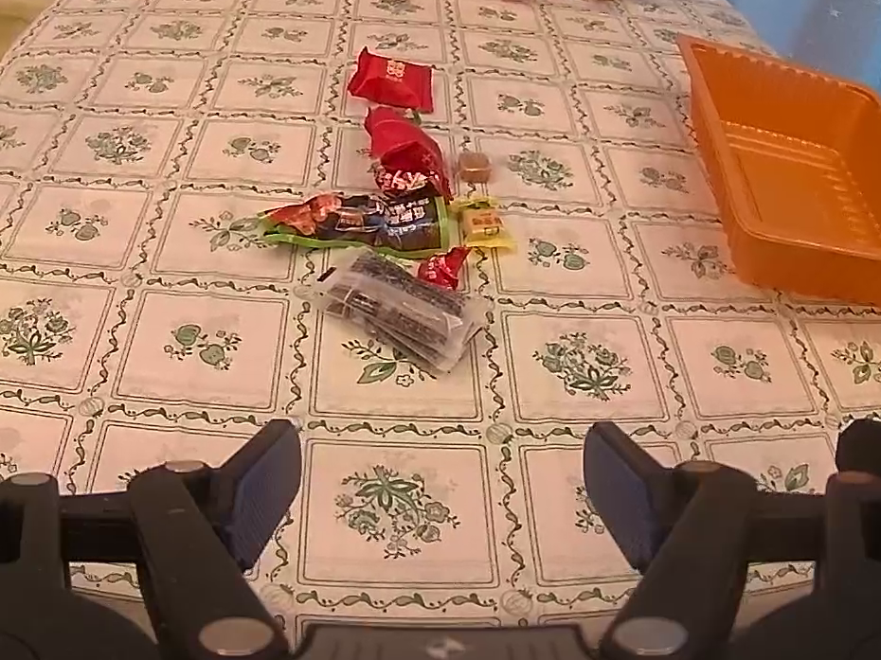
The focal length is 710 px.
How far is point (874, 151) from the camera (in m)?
0.541
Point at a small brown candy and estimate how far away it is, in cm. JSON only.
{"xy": [475, 167], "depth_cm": 47.8}
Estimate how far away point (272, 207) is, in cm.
43.6
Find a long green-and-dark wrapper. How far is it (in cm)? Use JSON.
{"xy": [359, 225], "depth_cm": 41.1}
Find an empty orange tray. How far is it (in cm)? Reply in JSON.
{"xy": [833, 176], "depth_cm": 56.4}
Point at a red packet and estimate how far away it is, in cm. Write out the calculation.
Location: (392, 81)
Edges: (354, 71), (432, 93)
Size in the image = √((432 − 354)² + (93 − 71)²) = 81 px
Real size ≈ 6.3 cm
Depth = focal length × real size ÷ size in the image = 710 × 6.3 ÷ 81 = 55.2 cm
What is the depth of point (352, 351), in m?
0.365
